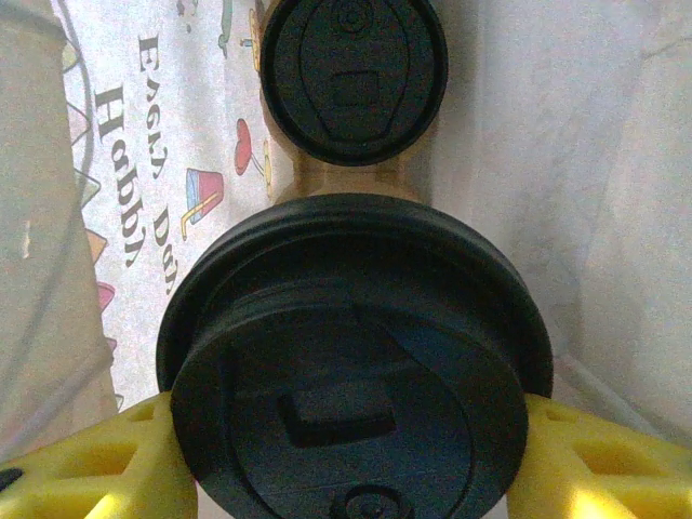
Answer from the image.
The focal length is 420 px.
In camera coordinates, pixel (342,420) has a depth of 8cm.
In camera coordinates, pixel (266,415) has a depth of 8cm.
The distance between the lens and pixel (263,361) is 7cm.
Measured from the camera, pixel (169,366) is 9cm away.
